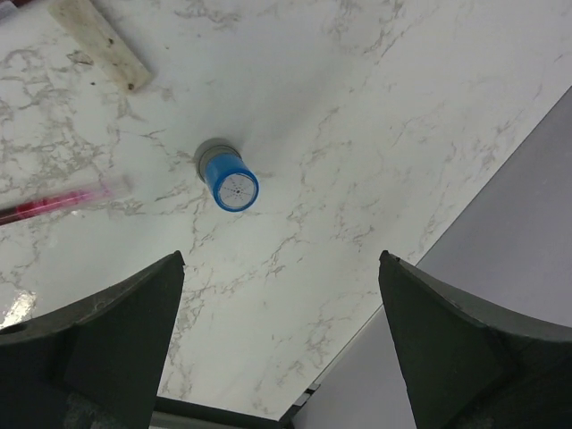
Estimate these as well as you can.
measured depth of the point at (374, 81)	0.27 m
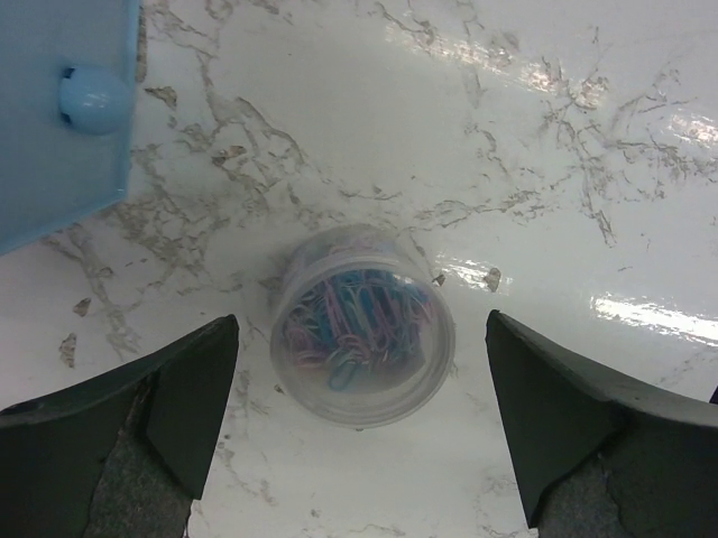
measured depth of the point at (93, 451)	0.07 m
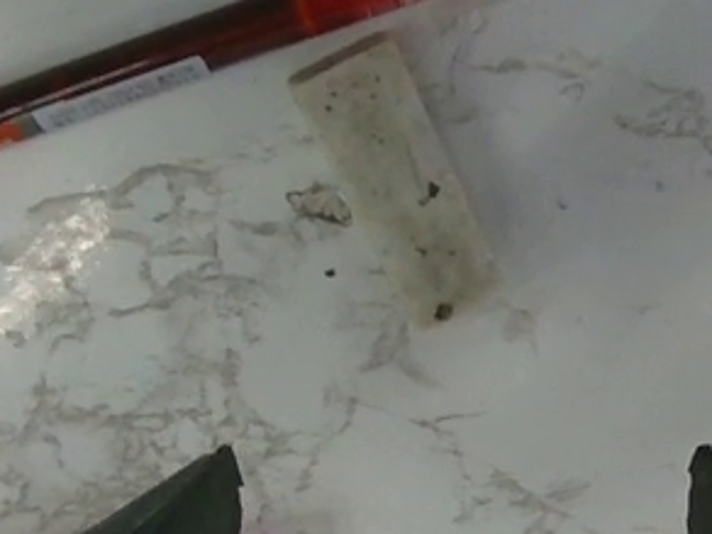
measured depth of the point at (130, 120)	0.18 m
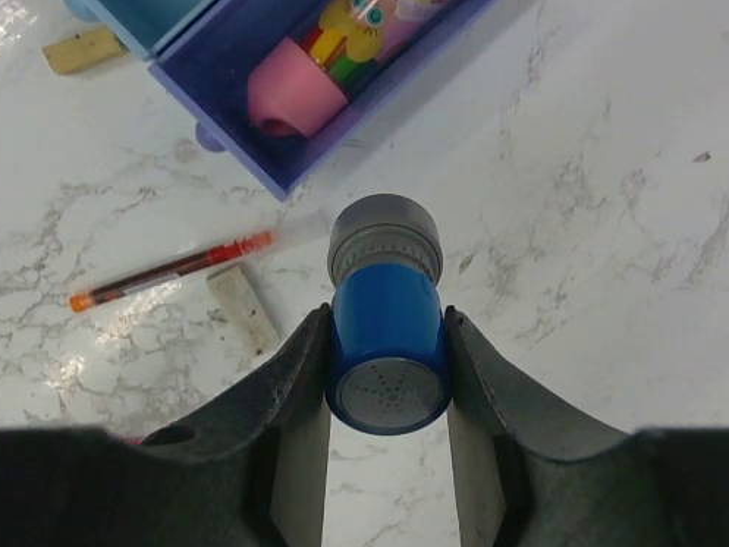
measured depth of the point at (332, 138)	0.26 m
